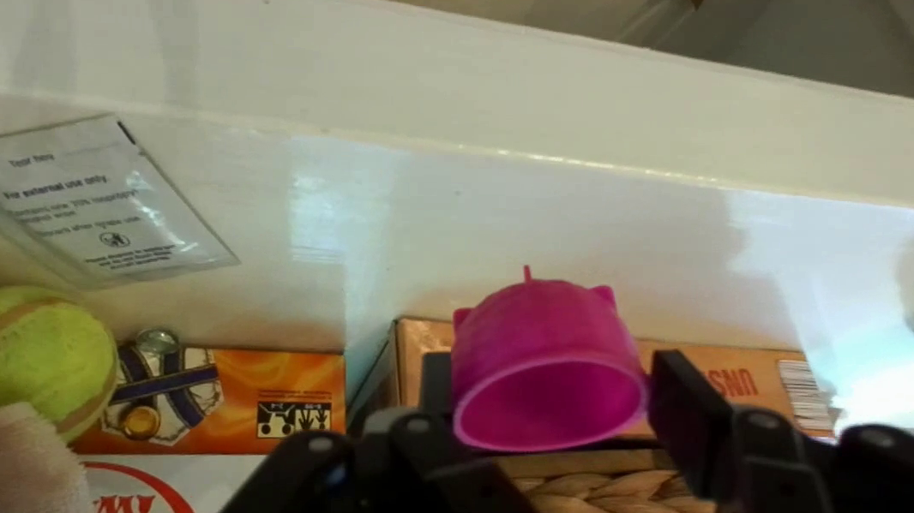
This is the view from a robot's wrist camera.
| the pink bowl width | 2 inches |
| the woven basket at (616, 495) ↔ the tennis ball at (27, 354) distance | 9 inches |
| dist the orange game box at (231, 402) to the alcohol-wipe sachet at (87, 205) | 5 inches |
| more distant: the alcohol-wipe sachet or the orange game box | the orange game box |
